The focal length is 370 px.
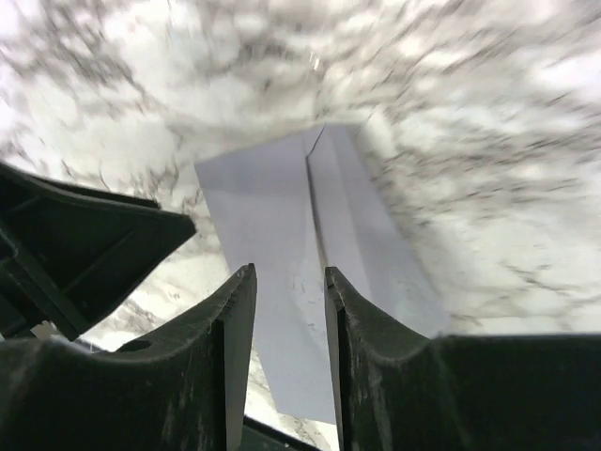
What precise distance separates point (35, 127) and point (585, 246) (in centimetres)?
44.4

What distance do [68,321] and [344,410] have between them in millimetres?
140

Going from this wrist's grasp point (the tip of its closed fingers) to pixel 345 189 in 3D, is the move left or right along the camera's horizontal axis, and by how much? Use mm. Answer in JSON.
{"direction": "right", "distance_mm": 31}

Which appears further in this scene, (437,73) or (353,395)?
(437,73)

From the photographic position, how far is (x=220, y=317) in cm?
9.5

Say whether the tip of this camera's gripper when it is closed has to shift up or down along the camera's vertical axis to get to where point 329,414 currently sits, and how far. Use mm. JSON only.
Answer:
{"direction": "down", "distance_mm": 127}

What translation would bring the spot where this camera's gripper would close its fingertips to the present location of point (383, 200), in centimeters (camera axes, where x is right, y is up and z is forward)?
(5.2, 3.5, 6.5)

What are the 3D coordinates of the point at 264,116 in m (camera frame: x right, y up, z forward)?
(-0.025, 0.071, 0.232)

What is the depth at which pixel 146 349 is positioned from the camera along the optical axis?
0.073m

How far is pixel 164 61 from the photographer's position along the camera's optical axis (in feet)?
0.835

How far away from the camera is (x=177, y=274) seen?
1.056 ft

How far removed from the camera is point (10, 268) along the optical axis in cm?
14.6

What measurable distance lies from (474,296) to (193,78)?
0.737ft

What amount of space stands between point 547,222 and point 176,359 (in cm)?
18.4

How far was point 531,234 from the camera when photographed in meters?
0.184

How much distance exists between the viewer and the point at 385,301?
23.3cm

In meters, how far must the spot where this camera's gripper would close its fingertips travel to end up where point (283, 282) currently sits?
0.119

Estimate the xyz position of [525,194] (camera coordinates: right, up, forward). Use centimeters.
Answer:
(10.9, 1.6, 17.9)

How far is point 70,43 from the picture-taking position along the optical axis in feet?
0.956

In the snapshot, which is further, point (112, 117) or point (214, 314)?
point (112, 117)

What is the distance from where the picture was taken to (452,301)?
214 millimetres

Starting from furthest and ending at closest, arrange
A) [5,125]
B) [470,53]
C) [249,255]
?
[5,125] > [249,255] > [470,53]

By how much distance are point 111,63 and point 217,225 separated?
0.149m

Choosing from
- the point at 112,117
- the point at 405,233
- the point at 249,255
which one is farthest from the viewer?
the point at 112,117

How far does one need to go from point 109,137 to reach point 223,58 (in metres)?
0.137

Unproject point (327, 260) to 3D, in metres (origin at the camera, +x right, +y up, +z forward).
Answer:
(0.016, -0.021, 0.243)

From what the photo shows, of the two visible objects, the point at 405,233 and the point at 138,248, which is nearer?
the point at 138,248
